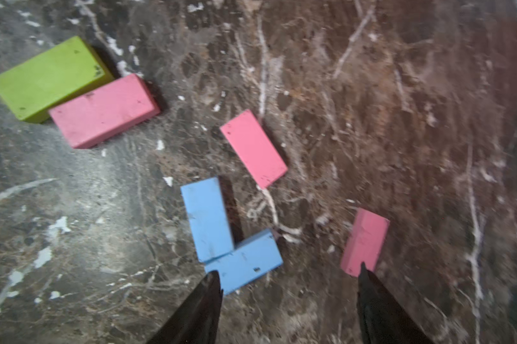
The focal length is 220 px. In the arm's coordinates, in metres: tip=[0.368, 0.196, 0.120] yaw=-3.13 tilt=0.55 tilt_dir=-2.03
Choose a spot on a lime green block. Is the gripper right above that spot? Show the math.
Lime green block: pixel (49, 77)
Where the gripper would land: (257, 218)
Error right in the picture ≈ -0.145 m
Error up in the picture ≈ 0.103 m
Picture right, in the arm's axes = (cos(yaw), sin(yaw)) = (cos(-3.13), sin(-3.13)) = (-1.000, -0.012)
Picture up, in the arm's axes = (-sin(yaw), cos(yaw)) = (0.012, -1.000)
Move = error right × picture right + error up × picture up = -0.145 × (-1.000, -0.012) + 0.103 × (0.012, -1.000) = (0.146, -0.101) m
Goal = tip + move = (0.368, 0.196) + (0.146, -0.101) = (0.514, 0.095) m
Length of the move = √(0.146² + (-0.101)²) = 0.178 m
Lined up (within 0.02 m)? 0.178 ≥ 0.02, so no
